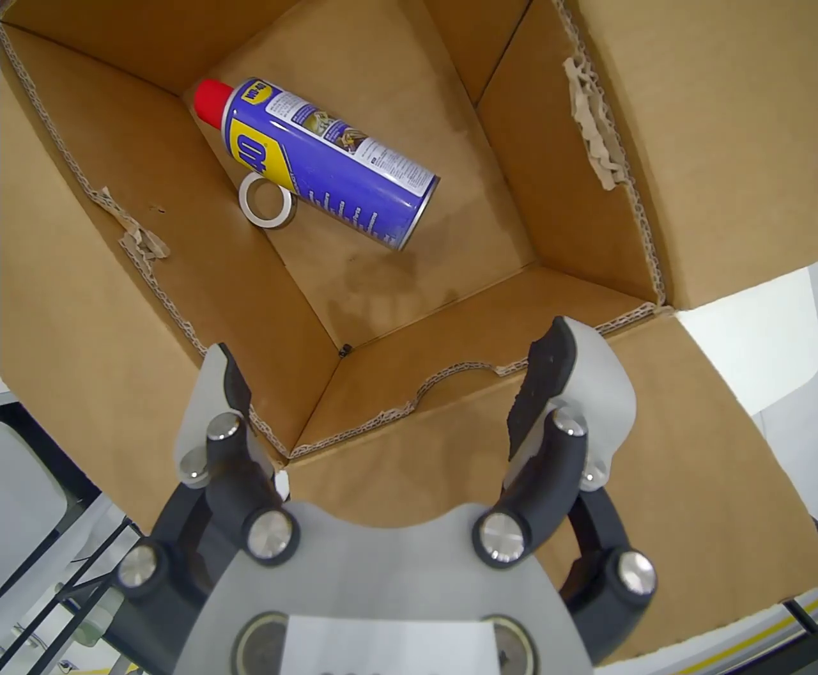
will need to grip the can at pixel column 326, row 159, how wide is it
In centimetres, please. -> I'd say 6.2 cm.
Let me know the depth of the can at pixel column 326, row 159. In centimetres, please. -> 21.2 cm from the camera.
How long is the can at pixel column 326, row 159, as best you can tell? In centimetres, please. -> 19.5 cm.
